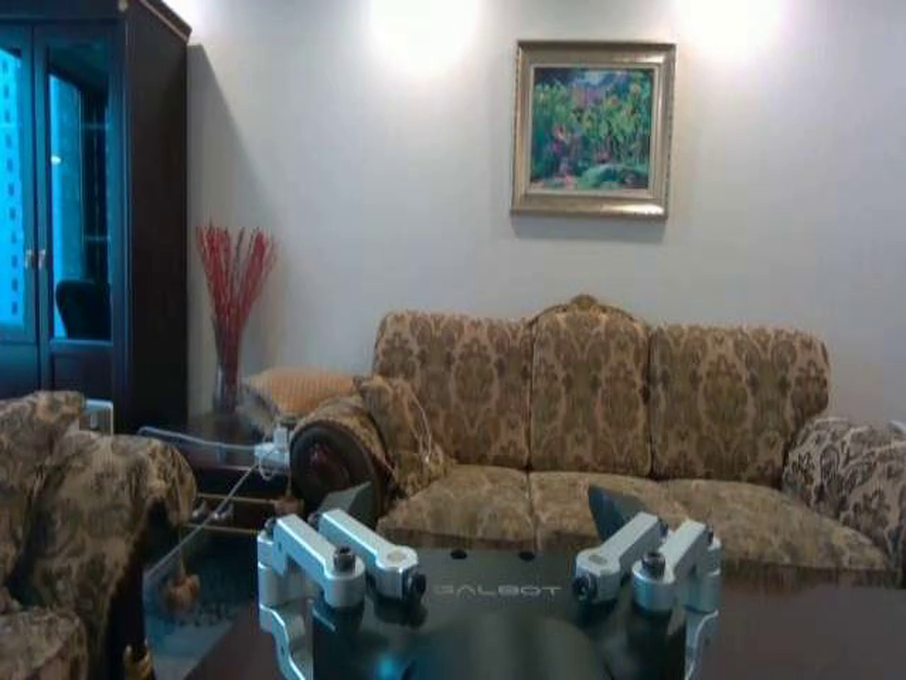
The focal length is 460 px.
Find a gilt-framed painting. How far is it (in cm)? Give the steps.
Location: (592, 99)
Opposite edges: (514, 125), (670, 131)
Size in pixels = √((670 - 514)² + (131 - 125)²) = 156 px
True size ≈ 77.8 cm
Distance = focal length × true size / size in pixels = 460 × 77.8 / 156 = 229.4 cm
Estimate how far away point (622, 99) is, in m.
2.319
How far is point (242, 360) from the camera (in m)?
2.546
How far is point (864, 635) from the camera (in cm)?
85.3
